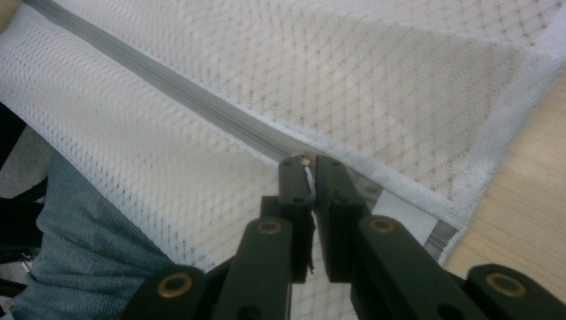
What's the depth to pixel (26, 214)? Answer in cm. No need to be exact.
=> 38cm
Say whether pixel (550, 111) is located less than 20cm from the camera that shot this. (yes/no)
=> yes
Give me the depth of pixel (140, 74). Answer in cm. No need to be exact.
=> 21cm
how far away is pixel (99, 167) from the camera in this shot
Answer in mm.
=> 208mm
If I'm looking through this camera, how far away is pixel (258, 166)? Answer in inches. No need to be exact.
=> 6in
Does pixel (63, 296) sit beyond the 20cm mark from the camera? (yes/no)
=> yes
